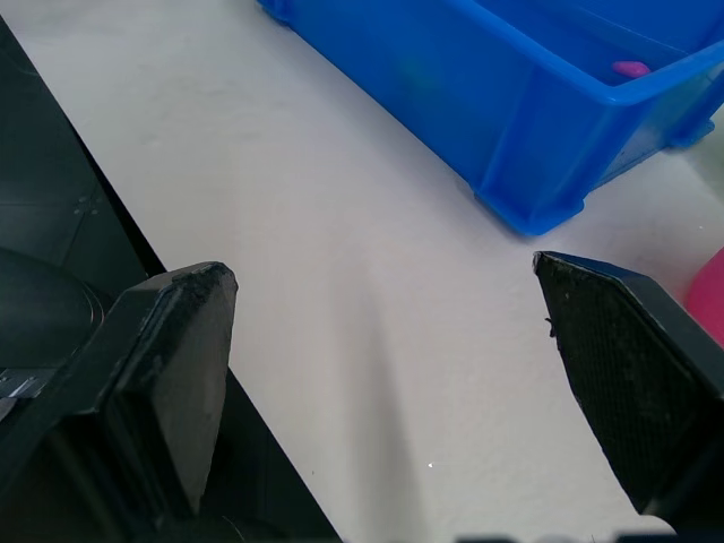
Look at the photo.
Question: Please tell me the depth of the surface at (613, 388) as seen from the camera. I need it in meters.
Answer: I'd estimate 0.07 m.

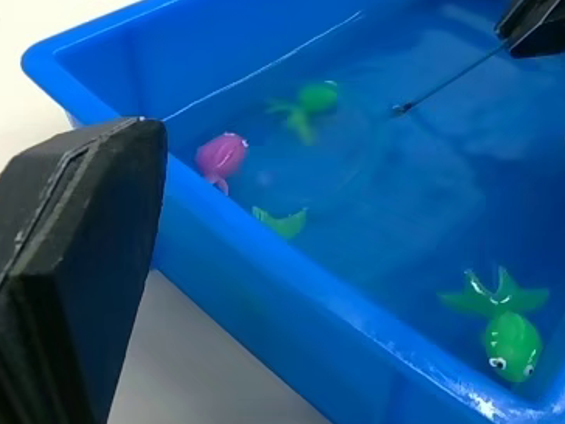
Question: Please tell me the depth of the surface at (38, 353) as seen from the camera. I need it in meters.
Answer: I'd estimate 0.06 m.

